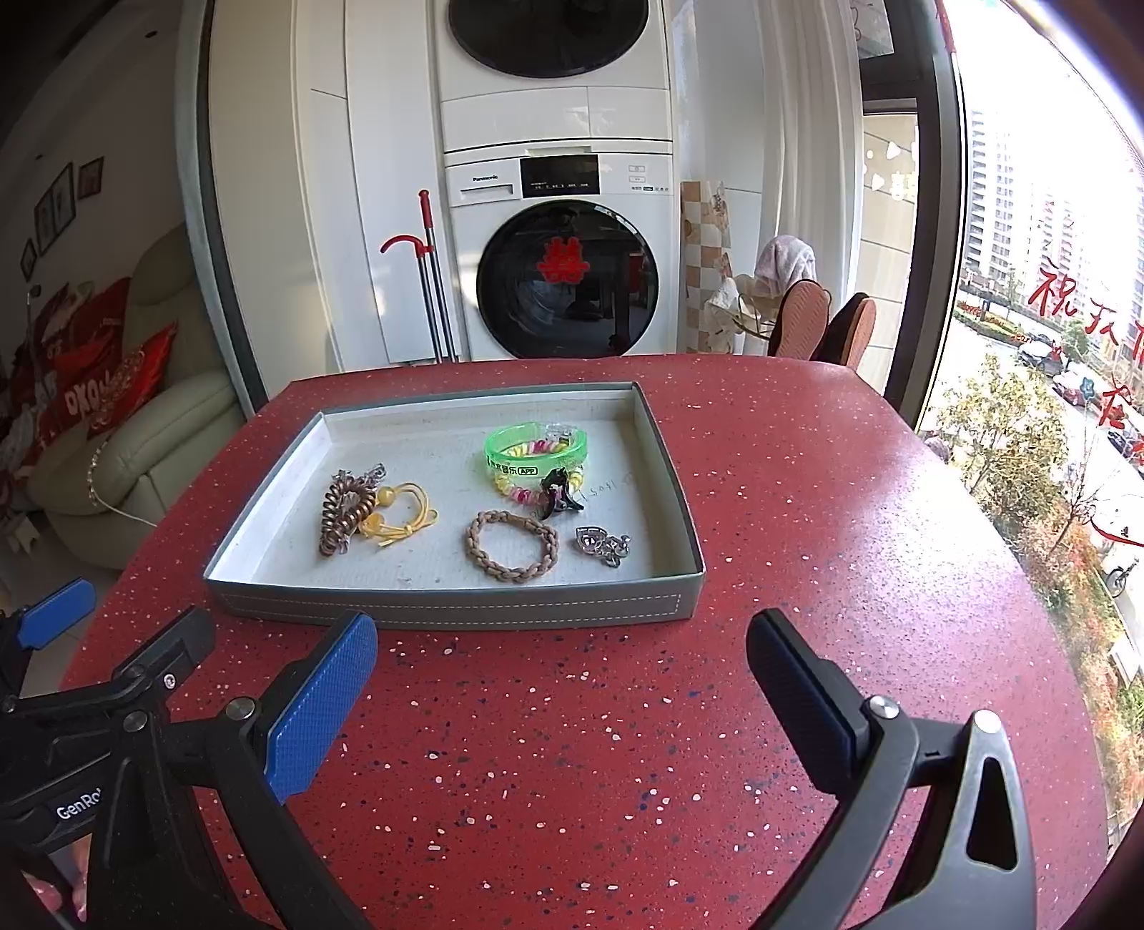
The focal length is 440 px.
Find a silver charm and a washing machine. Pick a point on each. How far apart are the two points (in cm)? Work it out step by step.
Silver charm: at (593, 541), depth ~ 25.4 cm
Washing machine: at (565, 237), depth ~ 101.1 cm
Offset across the image ~ 68.3 cm
Depth offset = 101.1 - 25.4 = 75.7 cm
Distance = sqrt(offset across the image**2 + depth offset**2) = sqrt(68.3**2 + 75.7**2) = 102.0 cm
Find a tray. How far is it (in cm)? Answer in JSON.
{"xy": [268, 569], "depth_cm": 25.2}
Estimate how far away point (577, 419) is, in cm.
37.2
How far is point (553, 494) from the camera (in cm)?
27.0
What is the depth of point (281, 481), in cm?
29.9
